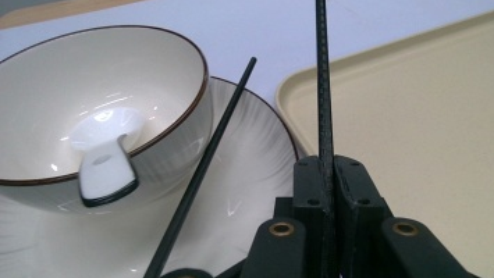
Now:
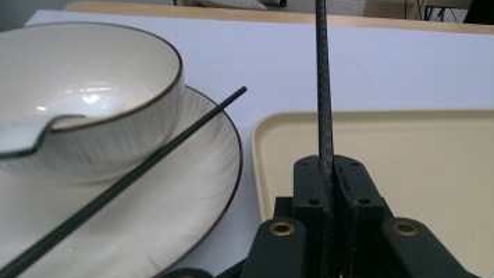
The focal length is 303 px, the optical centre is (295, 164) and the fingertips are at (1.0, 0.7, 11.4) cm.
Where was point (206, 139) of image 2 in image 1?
[237, 122]
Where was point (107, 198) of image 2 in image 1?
[185, 209]
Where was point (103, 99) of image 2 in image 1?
[119, 113]
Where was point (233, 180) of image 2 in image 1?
[288, 152]
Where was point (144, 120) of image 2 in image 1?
[196, 119]
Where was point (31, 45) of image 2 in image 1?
[36, 67]
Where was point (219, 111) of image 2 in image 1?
[241, 91]
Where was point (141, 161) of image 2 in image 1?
[198, 162]
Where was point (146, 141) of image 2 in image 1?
[200, 139]
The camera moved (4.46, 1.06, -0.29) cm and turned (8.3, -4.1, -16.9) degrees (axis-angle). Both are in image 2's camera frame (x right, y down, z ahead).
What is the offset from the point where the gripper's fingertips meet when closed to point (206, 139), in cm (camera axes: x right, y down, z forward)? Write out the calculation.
In image 1: (237, 122)
Lens distortion: small
Without the rotation = (237, 122) rotated by (-8.3, 4.1, 16.9) degrees = (268, 154)
Disparity in x = 268 - 206 = 62 px
Pixels from centre = 268 - 295 = -27 px
Depth = (focal length * move right - pixels from centre * move ahead) / disparity = (303 * 4.46 - (-27) * (-0.29)) / 62 = (1351.38 - 7.83) / 62 = 1343.55 / 62 = 21.7 cm
Right of the camera = (x - centre x) * depth / focal length = (206 - 295) * 21.7 / 303 = -6.4 cm
Down from the camera = (y - centre y) * depth / focal length = (139 - 164) * 21.7 / 303 = -1.8 cm
From the fingertips = (right, down, depth) - fingertips = (-6.4, -1.8, 21.7) - (1.0, 0.7, 11.4) = (-7.4, -2.5, 10.3) cm
Would closing now pinch that exact spot? no
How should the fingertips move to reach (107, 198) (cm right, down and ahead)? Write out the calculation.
In image 1: (185, 209)
Lens distortion: small
Without the rotation = (185, 209) rotated by (-8.3, 4.1, 16.9) degrees = (192, 222)
Disparity in x = 192 - 107 = 85 px
Pixels from centre = 192 - 295 = -103 px
Depth = (focal length * move right - pixels from centre * move ahead) / disparity = (303 * 4.46 - (-103) * (-0.29)) / 85 = (1351.38 - 29.87) / 85 = 1321.51 / 85 = 15.5 cm
Right of the camera = (x - centre x) * depth / focal length = (107 - 295) * 15.5 / 303 = -9.6 cm
Down from the camera = (y - centre y) * depth / focal length = (198 - 164) * 15.5 / 303 = 1.7 cm
From the fingertips = (right, down, depth) - fingertips = (-9.6, 1.7, 15.5) - (1.0, 0.7, 11.4) = (-10.6, 1.0, 4.1) cm
Would closing now pinch that exact spot? no
